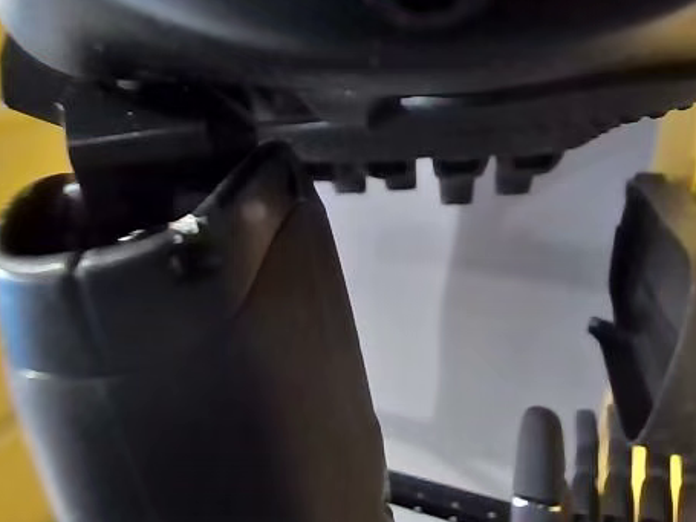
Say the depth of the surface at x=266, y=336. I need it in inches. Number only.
2.4

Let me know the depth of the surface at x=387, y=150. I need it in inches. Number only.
3.5

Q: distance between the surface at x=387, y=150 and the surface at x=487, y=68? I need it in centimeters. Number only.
3.3

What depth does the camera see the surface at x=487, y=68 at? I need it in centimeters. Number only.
5.8

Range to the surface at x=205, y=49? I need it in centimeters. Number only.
5.7

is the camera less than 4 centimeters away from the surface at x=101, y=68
no

